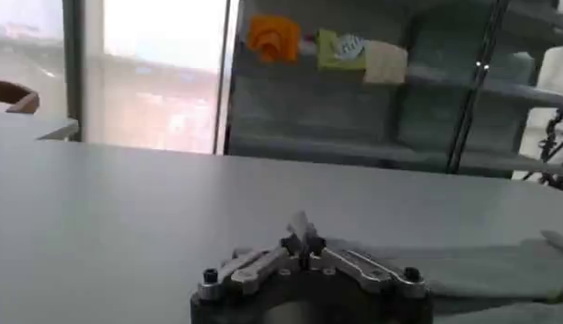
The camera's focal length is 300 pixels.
Comparing the shirt at [485, 269] and the spot at pixel [48, 75], the more distant object is the spot at pixel [48, 75].
The spot at pixel [5, 27] is farther from the camera than the spot at pixel [517, 289] by 1.06 m.
Of the spot at pixel [484, 17] and the spot at pixel [120, 313], the camera is farther from the spot at pixel [484, 17].
Between the spot at pixel [201, 143] and the shirt at [485, 269], the distance is 1.50 m.
Between the spot at pixel [201, 143] and the spot at pixel [407, 195], the greater distance from the camera belongs to the spot at pixel [201, 143].
Measured point to point, the spot at pixel [120, 313] and the spot at pixel [5, 27] are 1.75 m apart.
distance from the spot at pixel [407, 195] to the spot at pixel [484, 17] is roughly 1.03 m
